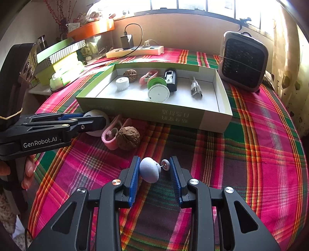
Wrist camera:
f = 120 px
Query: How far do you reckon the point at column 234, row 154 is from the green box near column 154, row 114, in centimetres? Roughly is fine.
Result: 12 centimetres
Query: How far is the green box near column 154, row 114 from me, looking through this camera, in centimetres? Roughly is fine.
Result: 15 centimetres
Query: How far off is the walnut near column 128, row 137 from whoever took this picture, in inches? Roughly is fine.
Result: 5 inches
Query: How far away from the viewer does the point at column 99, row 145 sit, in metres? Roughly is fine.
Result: 0.15 metres
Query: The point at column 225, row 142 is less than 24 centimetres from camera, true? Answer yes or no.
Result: Yes
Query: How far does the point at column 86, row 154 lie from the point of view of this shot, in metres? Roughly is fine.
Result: 0.14 metres
